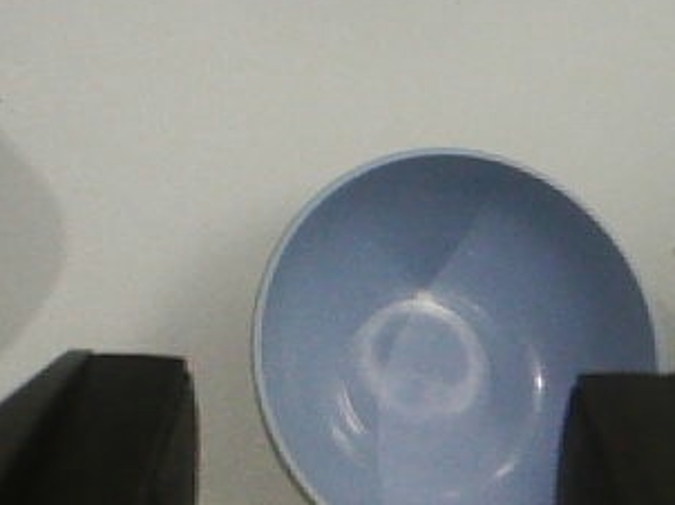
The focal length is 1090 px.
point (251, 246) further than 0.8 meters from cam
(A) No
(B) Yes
A
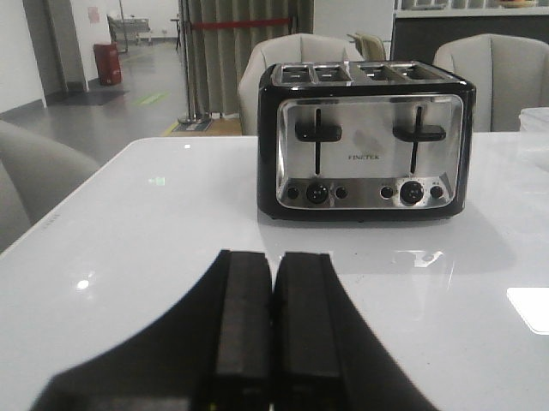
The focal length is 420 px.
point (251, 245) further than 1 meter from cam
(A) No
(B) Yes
A
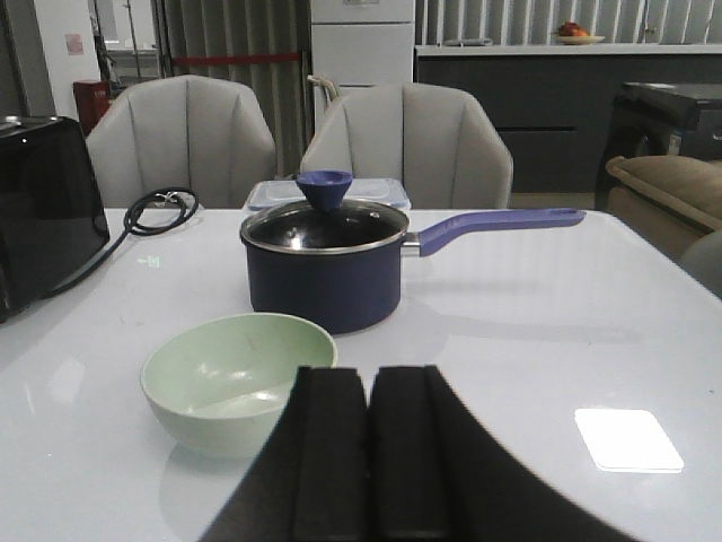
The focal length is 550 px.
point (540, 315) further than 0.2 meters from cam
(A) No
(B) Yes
B
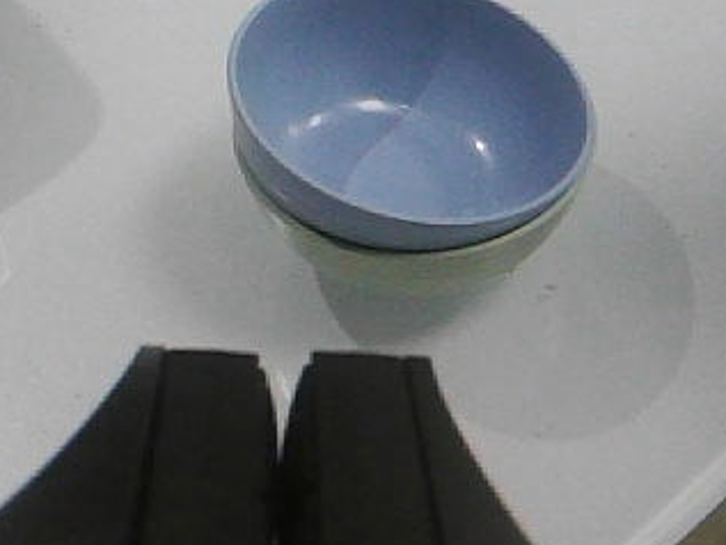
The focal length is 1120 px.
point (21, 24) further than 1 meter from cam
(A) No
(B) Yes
A
